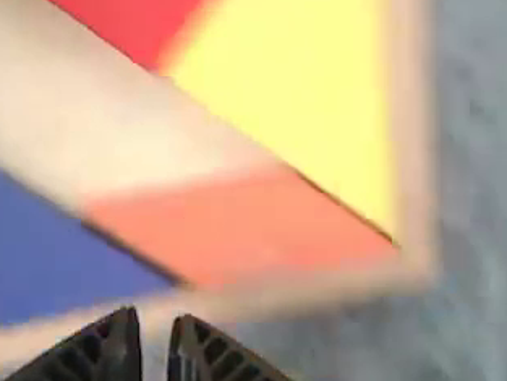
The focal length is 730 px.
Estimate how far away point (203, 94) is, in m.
0.164
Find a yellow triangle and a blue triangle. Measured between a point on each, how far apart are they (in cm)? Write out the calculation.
Yellow triangle: pixel (284, 49), depth: about 16.4 cm
Blue triangle: pixel (34, 263), depth: about 17.0 cm
Difference across the image: about 7.5 cm
Depth difference = 17.0 - 16.4 = 0.6 cm
Straight-line distance = sqrt(difference across the image^2 + depth difference^2) = sqrt(7.5^2 + 0.6^2) = 7.5 cm
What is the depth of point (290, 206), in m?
0.174
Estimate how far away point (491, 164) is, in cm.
18.7
